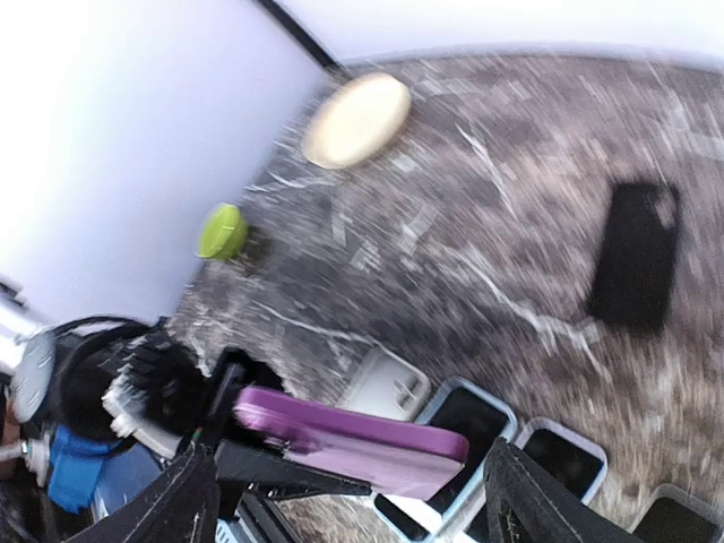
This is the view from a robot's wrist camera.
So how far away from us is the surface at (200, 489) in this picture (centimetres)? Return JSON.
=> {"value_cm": 8.2}
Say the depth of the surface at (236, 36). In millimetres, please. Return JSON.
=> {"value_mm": 721}
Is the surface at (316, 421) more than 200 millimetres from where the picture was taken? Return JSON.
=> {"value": false}
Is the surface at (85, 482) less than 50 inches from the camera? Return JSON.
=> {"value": true}
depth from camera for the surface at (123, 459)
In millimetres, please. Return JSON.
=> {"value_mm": 664}
